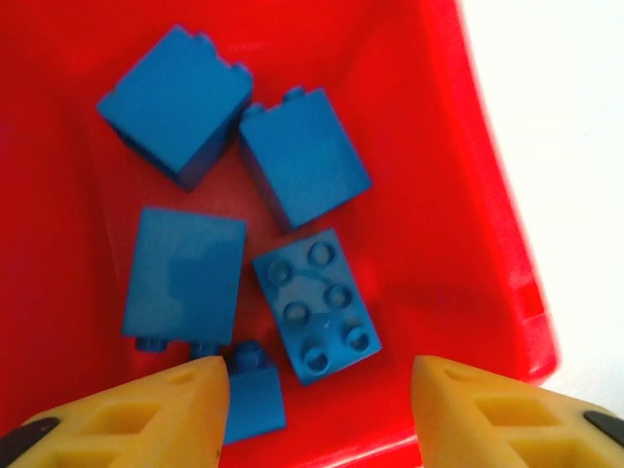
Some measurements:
**Question:** Given 5 cm, is the spot at pixel x=17, y=422 nearer the camera than that?
**Answer:** no

**Question:** Given 30 cm, is the spot at pixel x=529, y=132 nearer the camera than that?
**Answer:** yes

**Question:** Given 5.8 cm, is the spot at pixel x=151, y=298 nearer the camera than that?
**Answer:** no

**Question:** Given 10 cm, is the spot at pixel x=28, y=437 nearer the camera than that?
**Answer:** yes

**Question:** Given 8.5 cm, is the spot at pixel x=327, y=278 nearer the camera than that?
**Answer:** no

